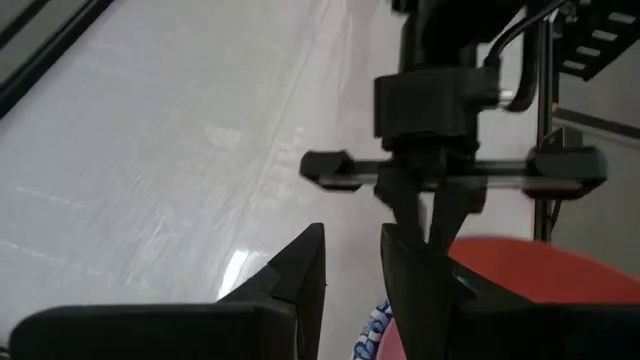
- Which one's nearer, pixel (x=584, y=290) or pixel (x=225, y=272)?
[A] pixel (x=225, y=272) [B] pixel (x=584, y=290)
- B
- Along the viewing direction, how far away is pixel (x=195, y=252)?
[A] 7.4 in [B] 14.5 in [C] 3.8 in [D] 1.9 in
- B
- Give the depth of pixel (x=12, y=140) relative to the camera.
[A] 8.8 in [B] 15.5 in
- B
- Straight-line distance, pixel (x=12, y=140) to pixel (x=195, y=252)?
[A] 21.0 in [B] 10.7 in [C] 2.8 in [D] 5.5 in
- B
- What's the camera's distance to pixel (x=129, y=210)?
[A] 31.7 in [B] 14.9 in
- B
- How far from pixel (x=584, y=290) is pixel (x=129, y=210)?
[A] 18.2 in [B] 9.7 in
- A
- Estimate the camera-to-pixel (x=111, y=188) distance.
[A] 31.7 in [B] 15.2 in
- B
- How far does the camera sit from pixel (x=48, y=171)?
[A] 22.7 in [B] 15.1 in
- B
